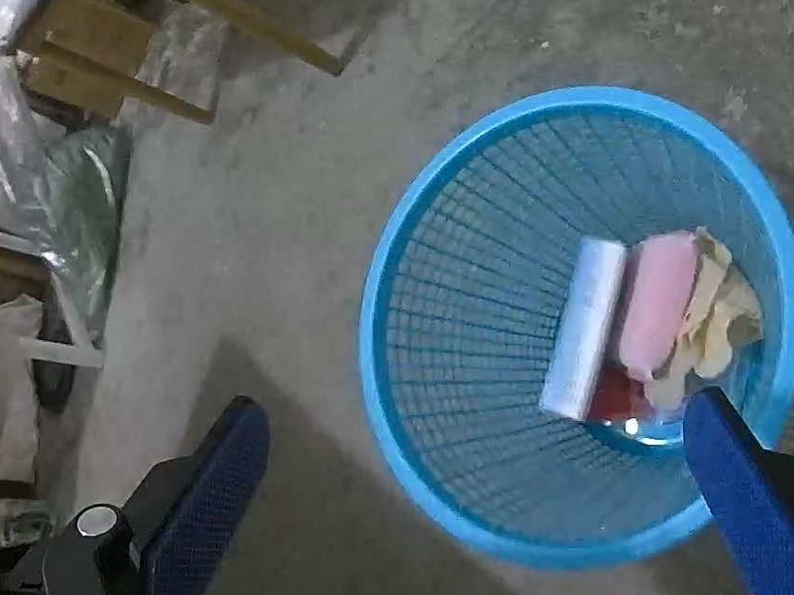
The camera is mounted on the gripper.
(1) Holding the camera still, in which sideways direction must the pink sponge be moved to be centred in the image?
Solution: left
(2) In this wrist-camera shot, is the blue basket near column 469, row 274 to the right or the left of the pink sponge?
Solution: left
